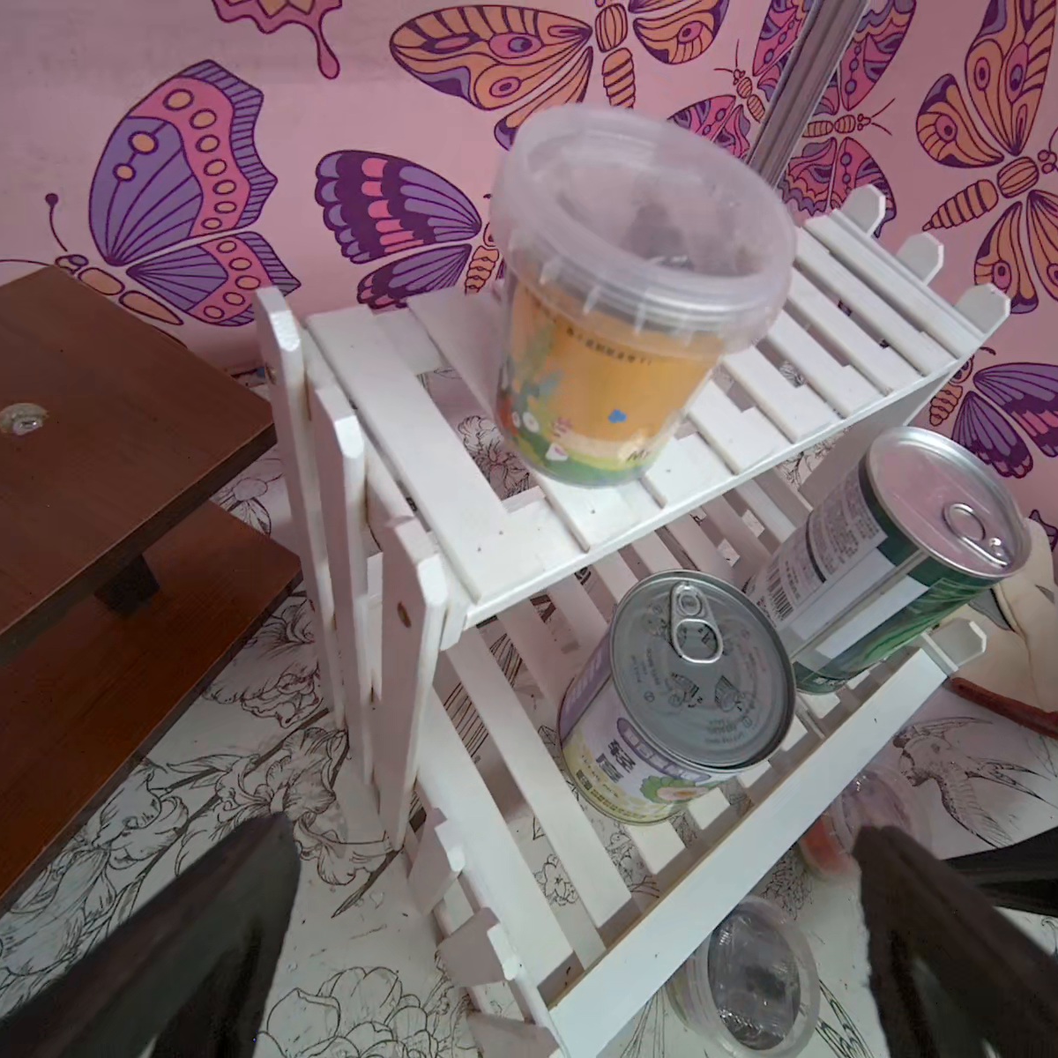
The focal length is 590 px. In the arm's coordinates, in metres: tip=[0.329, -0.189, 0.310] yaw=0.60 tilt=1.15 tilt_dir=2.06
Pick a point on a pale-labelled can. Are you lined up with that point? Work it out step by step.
Pale-labelled can: at (676, 703)
Going straight down, the gripper lands at: (483, 938)
Error right in the picture ≈ 0.057 m
Error up in the picture ≈ 0.064 m
Picture right, in the arm's axes = (cos(yaw), sin(yaw)) = (cos(0.60), sin(0.60)) = (0.825, 0.565)
Picture up, in the arm's axes = (-sin(yaw), cos(yaw)) = (-0.565, 0.825)
Move = error right × picture right + error up × picture up = 0.057 × (0.825, 0.565) + 0.064 × (-0.565, 0.825) = (0.011, 0.085) m
New position = tip + move = (0.329, -0.189) + (0.011, 0.085) = (0.340, -0.104) m
Length of the move = √(0.011² + 0.085²) = 0.086 m
Lined up (within 0.02 m)? 0.086 ≥ 0.02, so no
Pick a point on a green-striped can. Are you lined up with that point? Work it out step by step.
Green-striped can: at (912, 538)
Going straight down, the gripper lands at: (483, 938)
Error right in the picture ≈ 0.146 m
Error up in the picture ≈ 0.119 m
Picture right, in the arm's axes = (cos(yaw), sin(yaw)) = (cos(0.60), sin(0.60)) = (0.825, 0.565)
Picture up, in the arm's axes = (-sin(yaw), cos(yaw)) = (-0.565, 0.825)
Move = error right × picture right + error up × picture up = 0.146 × (0.825, 0.565) + 0.119 × (-0.565, 0.825) = (0.053, 0.181) m
New position = tip + move = (0.329, -0.189) + (0.053, 0.181) = (0.382, -0.008) m
Length of the move = √(0.053² + 0.181²) = 0.189 m
Lined up (within 0.02 m)? 0.189 ≥ 0.02, so no
